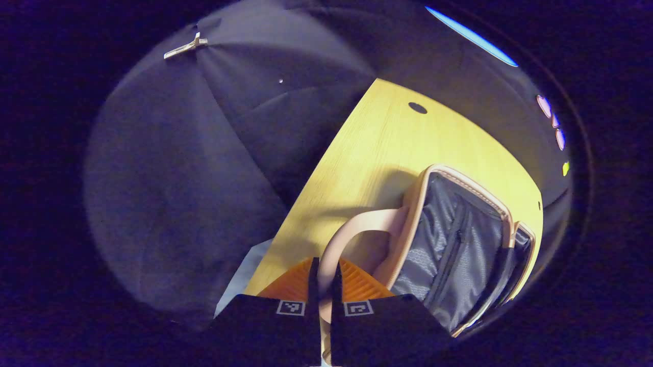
Camera distance of the surface at x=266, y=303 in centimetres? Answer: 6.0 centimetres from the camera.
Checking: how far is the surface at x=377, y=238 from my camera right now in centimetres? Answer: Roughly 19.7 centimetres from the viewpoint.
Is it the case that the surface at x=380, y=294 lies farther from the camera than the surface at x=349, y=225? Write 1 for yes and 0 for no. Answer: 0
distance camera the surface at x=277, y=300
Measure in centimetres. Answer: Depth: 6.5 centimetres.
